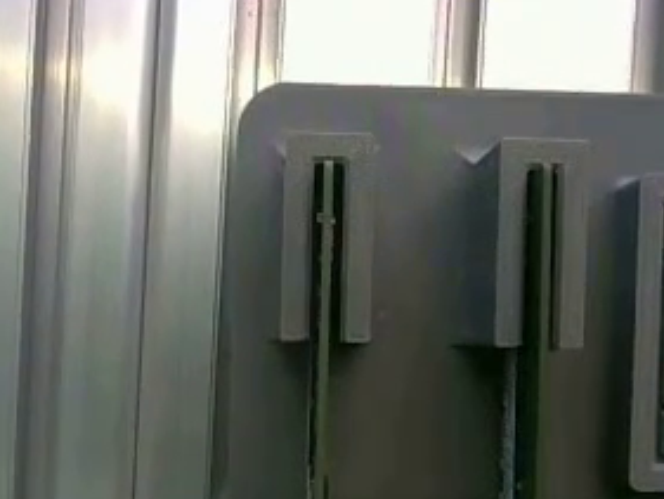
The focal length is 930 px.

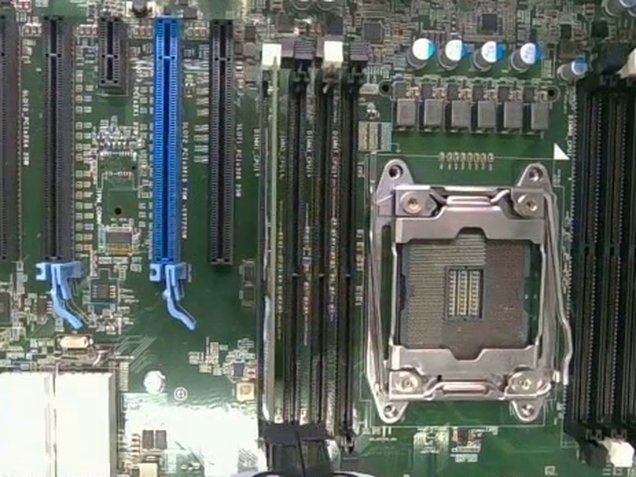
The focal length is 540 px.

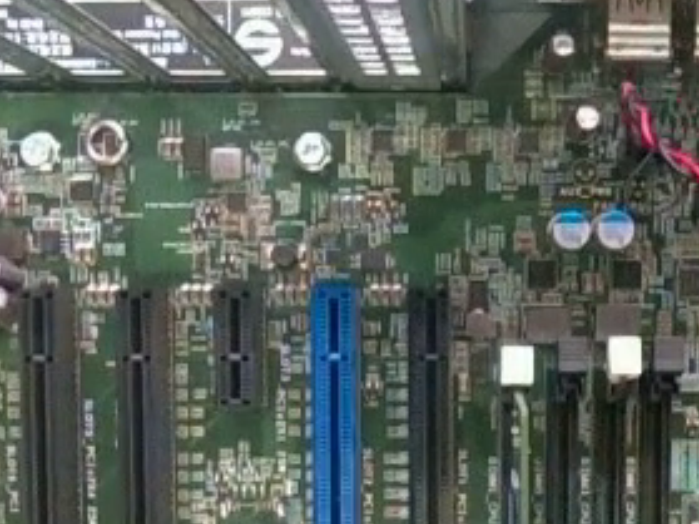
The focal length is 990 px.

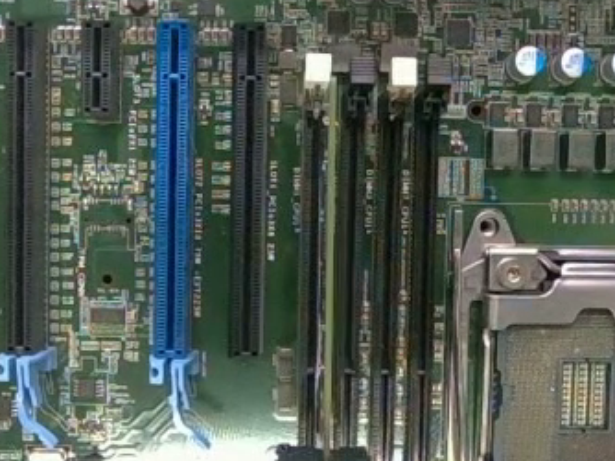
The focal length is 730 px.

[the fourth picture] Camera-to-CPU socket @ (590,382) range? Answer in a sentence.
The photo places the CPU socket @ (590,382) at a depth of 20.7 centimetres.
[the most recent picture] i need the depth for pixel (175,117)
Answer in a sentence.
Pixel (175,117) lies at roughly 20.1 centimetres from the camera.
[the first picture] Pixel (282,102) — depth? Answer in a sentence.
The depth at pixel (282,102) is 18.6 centimetres.
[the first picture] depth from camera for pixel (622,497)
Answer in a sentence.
From where the picture was taken, pixel (622,497) is about 17.9 centimetres away.
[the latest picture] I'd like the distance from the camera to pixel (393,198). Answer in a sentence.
The distance between the camera and pixel (393,198) comes out to 20.6 centimetres.
